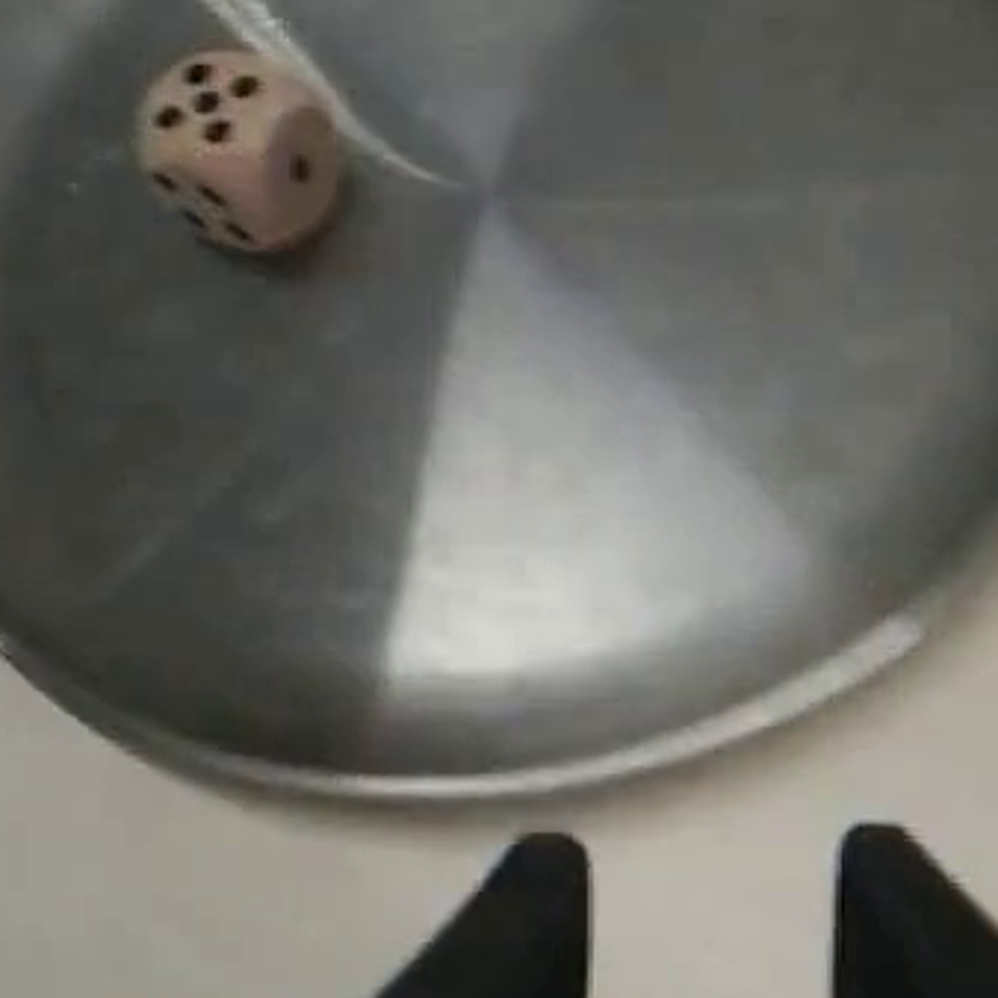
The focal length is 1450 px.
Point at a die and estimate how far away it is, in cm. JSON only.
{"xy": [240, 146], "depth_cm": 28.6}
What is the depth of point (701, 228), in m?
0.293
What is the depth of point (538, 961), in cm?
9.3
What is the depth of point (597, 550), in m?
0.264
